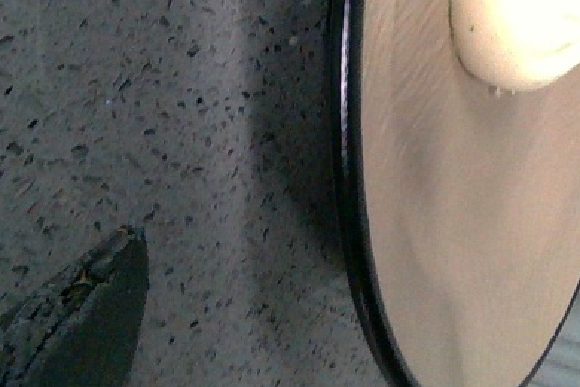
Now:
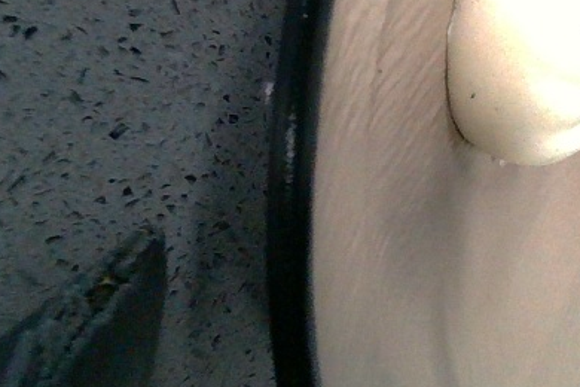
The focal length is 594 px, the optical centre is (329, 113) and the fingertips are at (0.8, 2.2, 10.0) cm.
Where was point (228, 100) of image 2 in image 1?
[273, 32]
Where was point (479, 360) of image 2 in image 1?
[481, 263]
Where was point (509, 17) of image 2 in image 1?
out of view
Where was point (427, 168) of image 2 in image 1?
[434, 93]
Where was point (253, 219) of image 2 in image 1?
[293, 134]
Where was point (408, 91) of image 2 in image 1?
[418, 24]
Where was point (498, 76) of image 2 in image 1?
[493, 11]
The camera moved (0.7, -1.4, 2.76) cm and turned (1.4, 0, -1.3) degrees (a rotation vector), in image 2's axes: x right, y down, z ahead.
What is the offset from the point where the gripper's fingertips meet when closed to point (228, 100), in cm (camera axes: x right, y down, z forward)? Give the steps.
Match in image 1: (273, 32)
Lens distortion: small
With the camera's turn undone = (273, 32) rotated by (-1.4, 0, 1.3) degrees = (275, 45)
Parallax in y = 45 − 100 = -55 px
Pixels from centre = 45 − 113 = -68 px
Depth = (focal length × move down − pixels from centre × move ahead) / parallax = (594 × (-1.4) − (-68) × 2.76) / (-55) = (-831.6 − (-187.68)) / (-55) = -643.92 / (-55) = 11.7 cm
Right of the camera = (x − centre x) × depth / focal length = (228 − 329) × 11.7 / 594 = -2.0 cm
Down from the camera = (y − centre y) × depth / focal length = (100 − 113) × 11.7 / 594 = -0.3 cm
Offset = (right, down, depth) − fingertips = (-2.0, -0.3, 11.7) − (0.8, 2.2, 10.0) = (-2.8, -2.5, 1.7) cm
If I closed now, would that point be between the fingertips? no
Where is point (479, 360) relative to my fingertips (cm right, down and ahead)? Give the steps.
Match in image 1: (481, 263)
Lens distortion: small
With the camera's turn undone = (481, 263) rotated by (-1.4, 0, 1.3) degrees = (478, 282)
Parallax in y = 282 − 360 = -78 px
Pixels from centre = 282 − 113 = 169 px
Depth = (focal length × move down − pixels from centre × move ahead) / parallax = (594 × (-1.4) − 169 × 2.76) / (-78) = (-831.6 − 466.44) / (-78) = -1298.04 / (-78) = 16.6 cm
Right of the camera = (x − centre x) × depth / focal length = (479 − 329) × 16.6 / 594 = 4.2 cm
Down from the camera = (y − centre y) × depth / focal length = (360 − 113) × 16.6 / 594 = 6.9 cm
Offset = (right, down, depth) − fingertips = (4.2, 6.9, 16.6) − (0.8, 2.2, 10.0) = (3.4, 4.7, 6.6) cm
If I closed now, would that point be between the fingertips? no
